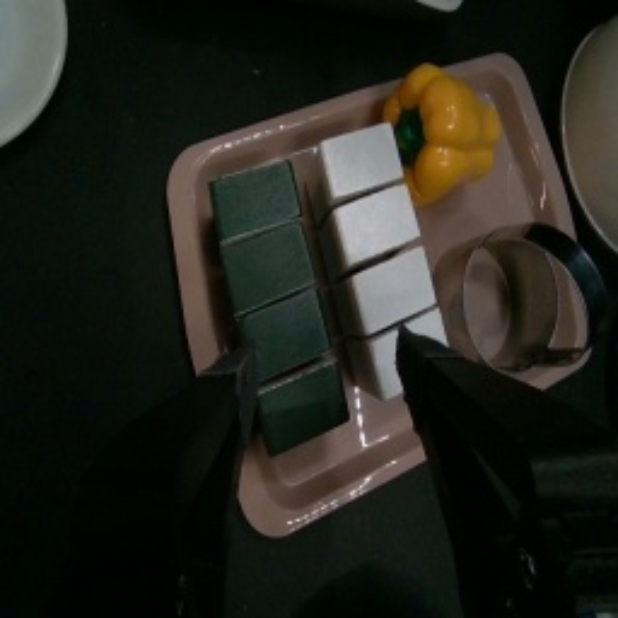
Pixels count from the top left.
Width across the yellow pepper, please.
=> Somewhere near 4.3 centimetres.
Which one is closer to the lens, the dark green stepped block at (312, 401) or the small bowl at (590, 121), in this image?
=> Pretty sure it's the dark green stepped block.
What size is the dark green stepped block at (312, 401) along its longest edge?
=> I'd guess 3.4 centimetres.
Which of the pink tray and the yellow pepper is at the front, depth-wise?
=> Pretty sure it's the yellow pepper.
